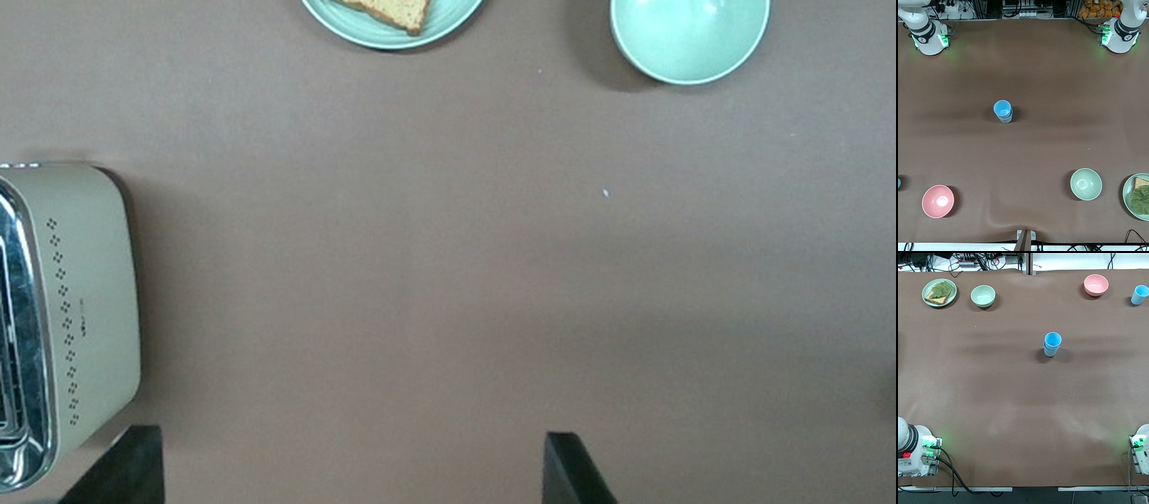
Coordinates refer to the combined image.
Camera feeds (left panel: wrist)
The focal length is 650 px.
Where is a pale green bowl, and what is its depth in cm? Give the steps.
Position in the image: (689, 2)
Opposite edges: (610, 3), (769, 3)
Size in pixels = 769 - 610 = 159 px
Physical size ≈ 13.5 cm
Distance from the camera = focal length × physical size / size in pixels = 650 × 13.5 / 159 = 55.2 cm
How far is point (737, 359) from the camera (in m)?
0.637
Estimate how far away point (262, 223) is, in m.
0.641
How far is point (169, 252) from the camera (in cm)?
64.7
